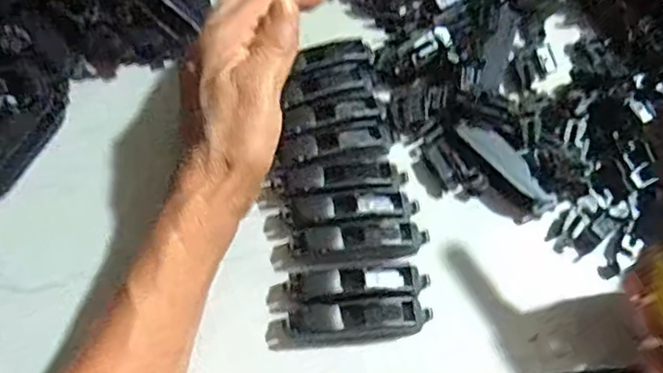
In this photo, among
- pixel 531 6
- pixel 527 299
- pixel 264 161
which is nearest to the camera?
pixel 264 161

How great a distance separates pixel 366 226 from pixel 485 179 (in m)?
0.08

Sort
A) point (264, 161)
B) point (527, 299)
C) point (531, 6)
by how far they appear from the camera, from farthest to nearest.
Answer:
point (531, 6), point (527, 299), point (264, 161)

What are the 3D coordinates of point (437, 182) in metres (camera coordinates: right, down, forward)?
(0.061, -0.002, 0.359)

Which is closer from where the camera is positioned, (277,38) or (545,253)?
(277,38)

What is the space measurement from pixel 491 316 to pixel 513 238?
0.05 meters

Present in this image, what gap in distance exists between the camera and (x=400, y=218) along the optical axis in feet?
1.12

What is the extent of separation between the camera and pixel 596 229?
1.128 ft

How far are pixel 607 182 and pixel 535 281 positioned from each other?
6.9cm

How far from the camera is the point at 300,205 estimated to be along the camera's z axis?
342 mm

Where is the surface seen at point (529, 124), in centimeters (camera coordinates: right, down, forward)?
(11.4, -3.6, 35.5)

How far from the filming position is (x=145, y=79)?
15.39 inches

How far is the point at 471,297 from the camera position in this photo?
33.6cm

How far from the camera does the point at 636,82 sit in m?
0.37

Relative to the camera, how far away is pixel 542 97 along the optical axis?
0.38 metres

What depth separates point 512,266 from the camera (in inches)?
13.59

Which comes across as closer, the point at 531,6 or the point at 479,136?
the point at 479,136

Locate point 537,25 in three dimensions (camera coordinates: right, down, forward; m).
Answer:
(0.132, -0.103, 0.399)

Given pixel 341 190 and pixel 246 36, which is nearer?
pixel 246 36

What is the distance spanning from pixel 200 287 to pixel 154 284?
0.080ft

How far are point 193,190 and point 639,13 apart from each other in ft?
0.95

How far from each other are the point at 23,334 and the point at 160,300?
0.11 m

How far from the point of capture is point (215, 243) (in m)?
0.29
